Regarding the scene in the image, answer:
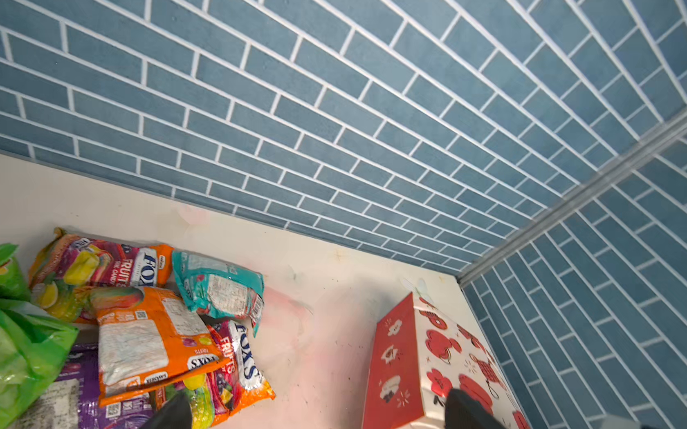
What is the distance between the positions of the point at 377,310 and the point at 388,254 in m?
0.212

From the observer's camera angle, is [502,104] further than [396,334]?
Yes

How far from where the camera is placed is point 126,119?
42.3 cm

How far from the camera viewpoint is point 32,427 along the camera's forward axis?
20.7 cm

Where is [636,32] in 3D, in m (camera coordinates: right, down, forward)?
(0.456, -0.264, 0.516)

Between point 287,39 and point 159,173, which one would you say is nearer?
point 287,39

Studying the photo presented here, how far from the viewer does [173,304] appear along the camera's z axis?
1.093 ft

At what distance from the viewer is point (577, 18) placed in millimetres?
480

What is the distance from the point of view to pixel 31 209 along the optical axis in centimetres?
35.8

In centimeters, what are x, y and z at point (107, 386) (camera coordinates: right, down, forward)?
(-22.3, 15.0, 22.4)

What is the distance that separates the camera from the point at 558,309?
2.410ft

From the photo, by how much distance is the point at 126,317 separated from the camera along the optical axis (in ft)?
0.911

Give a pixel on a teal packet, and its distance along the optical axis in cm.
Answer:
[220, 285], 37.4 cm

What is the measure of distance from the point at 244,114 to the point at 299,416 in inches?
17.81

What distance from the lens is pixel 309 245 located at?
0.633m

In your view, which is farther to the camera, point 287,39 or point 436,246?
point 436,246

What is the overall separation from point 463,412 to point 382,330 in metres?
0.445

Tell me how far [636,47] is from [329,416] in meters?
0.750
